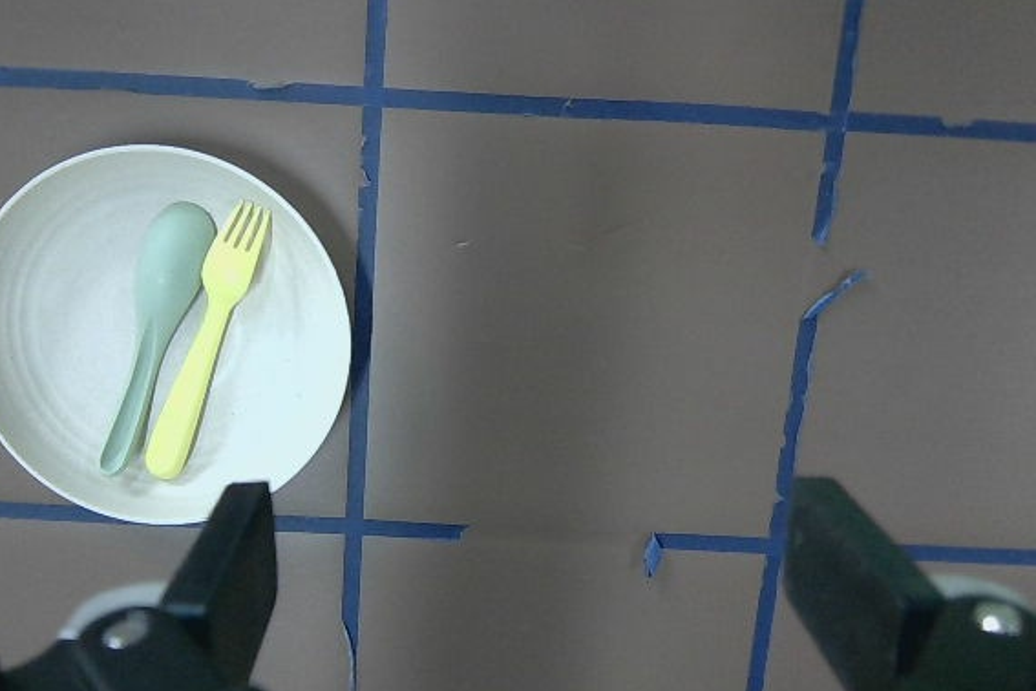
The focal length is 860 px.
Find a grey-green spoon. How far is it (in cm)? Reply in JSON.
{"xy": [178, 242], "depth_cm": 44.0}
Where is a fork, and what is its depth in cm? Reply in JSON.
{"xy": [229, 262], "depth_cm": 43.9}
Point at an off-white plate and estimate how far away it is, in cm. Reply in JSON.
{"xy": [46, 306], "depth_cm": 45.6}
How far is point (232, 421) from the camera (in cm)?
47.0
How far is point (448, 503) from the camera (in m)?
0.482
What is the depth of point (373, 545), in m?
0.487
